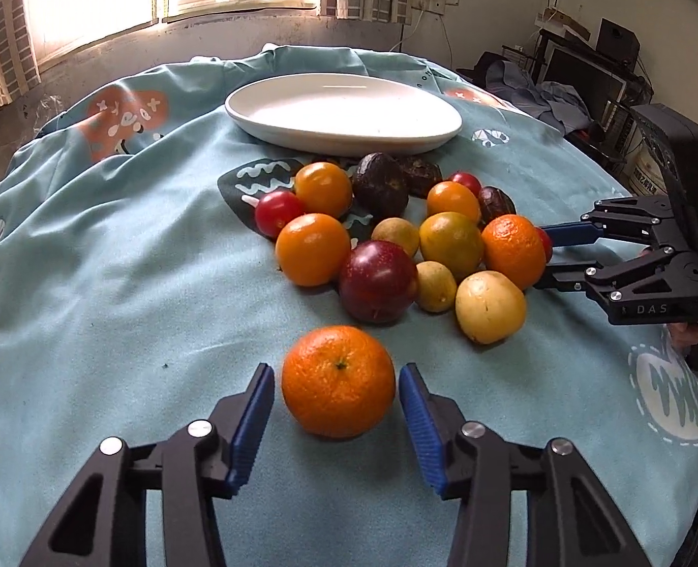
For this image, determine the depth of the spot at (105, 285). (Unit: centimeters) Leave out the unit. 14.1
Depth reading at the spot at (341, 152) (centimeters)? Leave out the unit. 23.3
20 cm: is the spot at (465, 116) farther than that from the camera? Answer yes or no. Yes
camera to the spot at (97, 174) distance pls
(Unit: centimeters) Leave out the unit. 18.3
